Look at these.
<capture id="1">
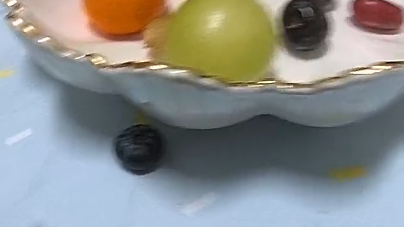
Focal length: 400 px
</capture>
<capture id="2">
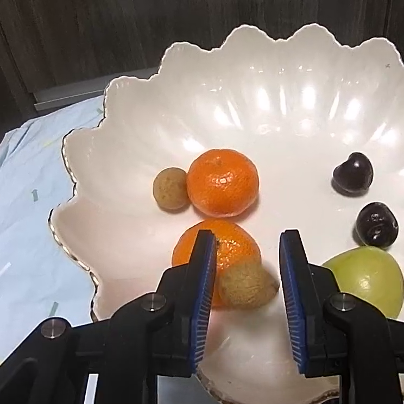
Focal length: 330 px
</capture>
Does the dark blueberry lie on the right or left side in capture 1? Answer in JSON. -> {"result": "left"}
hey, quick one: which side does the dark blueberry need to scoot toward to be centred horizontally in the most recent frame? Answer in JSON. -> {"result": "left"}
